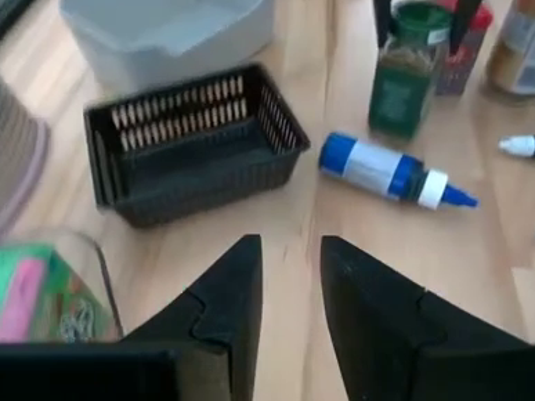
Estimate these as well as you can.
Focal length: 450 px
<question>Does a leftward translation of the gripper move it away from the green packet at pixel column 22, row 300?</question>
<answer>no</answer>
<question>The green packet at pixel column 22, row 300 needs to end up where the green-lidded jar at pixel column 412, row 54 is; how far left/right, up/down and forward/back should it go by the camera's axes? Use centimeters.</question>
<answer>21.1 right, then 14.1 up, then 13.8 forward</answer>
<question>Which side of the image would the black basket at pixel column 198, row 143 move toward on its way to the green-lidded jar, the left or the right?</question>
<answer>right</answer>
